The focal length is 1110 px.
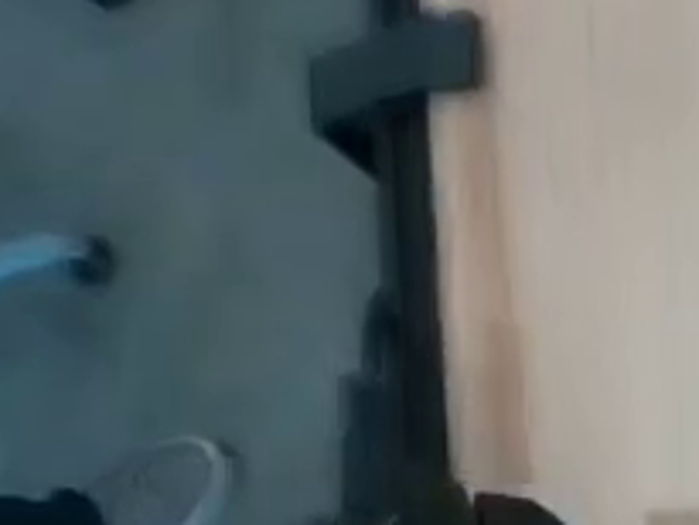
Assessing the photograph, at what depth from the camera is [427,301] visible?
1.129ft

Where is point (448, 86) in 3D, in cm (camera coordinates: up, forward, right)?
(5.5, 35.4, 3.1)

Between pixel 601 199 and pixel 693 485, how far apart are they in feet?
0.288

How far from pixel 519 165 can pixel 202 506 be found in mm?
1004

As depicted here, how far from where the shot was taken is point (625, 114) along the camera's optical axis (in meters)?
0.333

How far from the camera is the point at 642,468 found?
12.02 inches

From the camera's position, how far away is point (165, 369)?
133.8 cm

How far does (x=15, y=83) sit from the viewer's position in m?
1.562

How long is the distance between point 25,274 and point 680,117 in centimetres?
119.0

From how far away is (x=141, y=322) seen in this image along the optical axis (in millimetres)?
1370

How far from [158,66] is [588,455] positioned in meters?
1.231

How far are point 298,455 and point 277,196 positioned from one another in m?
0.312

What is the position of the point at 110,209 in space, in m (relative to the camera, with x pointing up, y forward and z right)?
(0.066, 1.434, -0.306)

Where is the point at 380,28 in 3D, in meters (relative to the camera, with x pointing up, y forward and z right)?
(0.076, 0.367, 0.010)

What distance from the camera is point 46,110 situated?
60.14 inches

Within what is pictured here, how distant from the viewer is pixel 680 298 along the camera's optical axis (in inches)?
12.31

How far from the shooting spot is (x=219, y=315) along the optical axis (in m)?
1.325
